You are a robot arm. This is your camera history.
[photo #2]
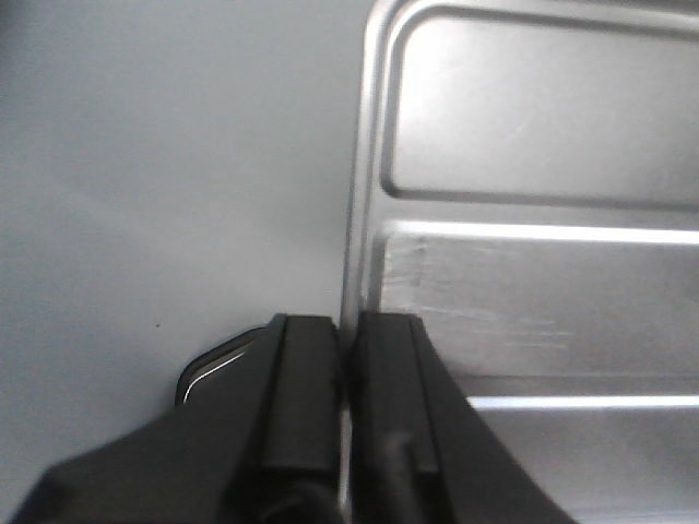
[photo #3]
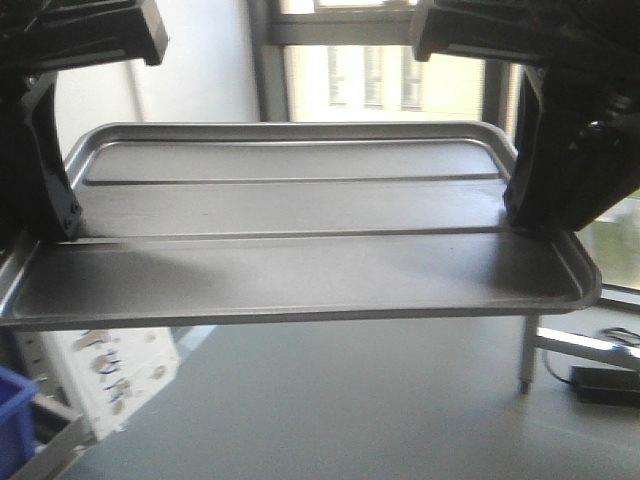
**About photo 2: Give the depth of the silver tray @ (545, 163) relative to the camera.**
5.5 in.

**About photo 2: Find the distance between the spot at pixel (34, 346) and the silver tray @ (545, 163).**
40.4 in.

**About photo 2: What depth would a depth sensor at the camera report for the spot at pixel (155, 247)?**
36.7 in.

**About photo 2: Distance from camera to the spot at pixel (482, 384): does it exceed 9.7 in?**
Nope.

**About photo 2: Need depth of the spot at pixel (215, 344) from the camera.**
37.6 in.

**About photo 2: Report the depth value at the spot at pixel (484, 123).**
5.4 in.

